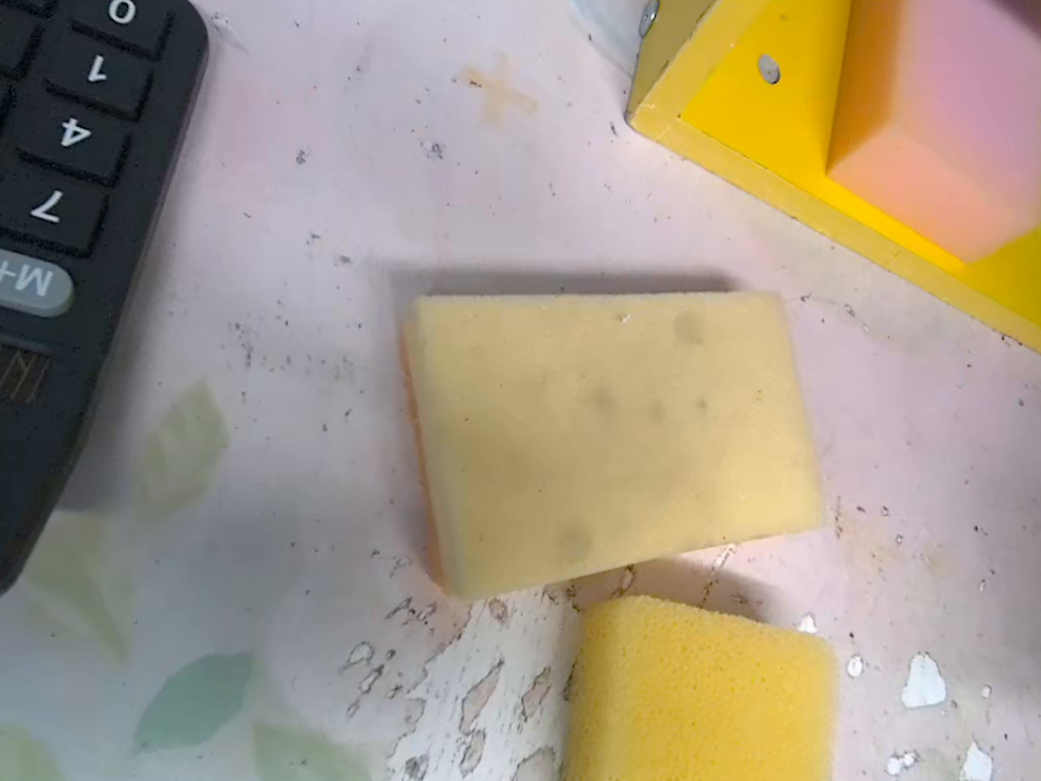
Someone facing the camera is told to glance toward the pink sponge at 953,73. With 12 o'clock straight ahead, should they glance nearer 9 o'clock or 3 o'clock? 9 o'clock
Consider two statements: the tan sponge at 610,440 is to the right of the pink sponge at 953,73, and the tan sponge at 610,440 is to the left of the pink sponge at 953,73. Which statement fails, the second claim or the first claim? the first claim
